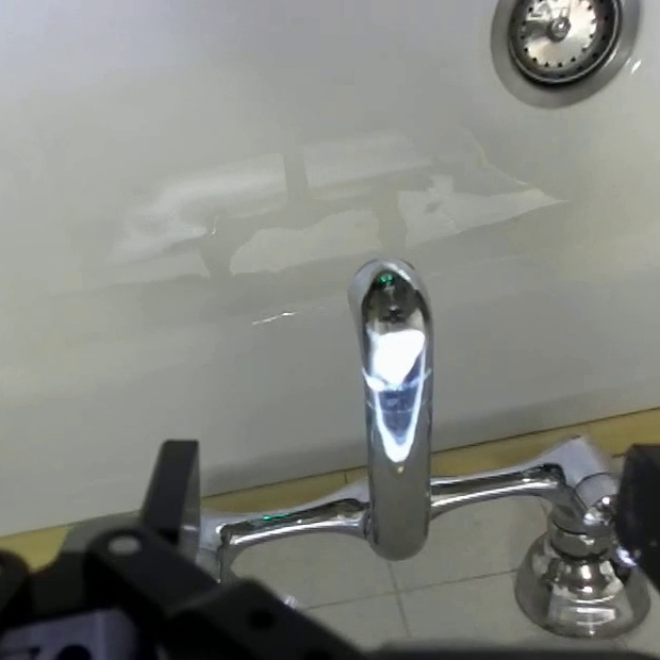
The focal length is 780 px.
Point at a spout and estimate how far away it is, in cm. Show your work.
Position in the image: (392, 312)
Edges: (365, 411), (431, 407)
Size in the image = √((431 − 365)² + (411 − 407)²) = 66 px
Physical size ≈ 2.7 cm
Depth = focal length × physical size ÷ size in the image = 780 × 2.7 ÷ 66 = 31.9 cm
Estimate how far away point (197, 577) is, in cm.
10.6
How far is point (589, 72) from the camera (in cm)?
60.6
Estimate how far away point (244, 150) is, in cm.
62.0
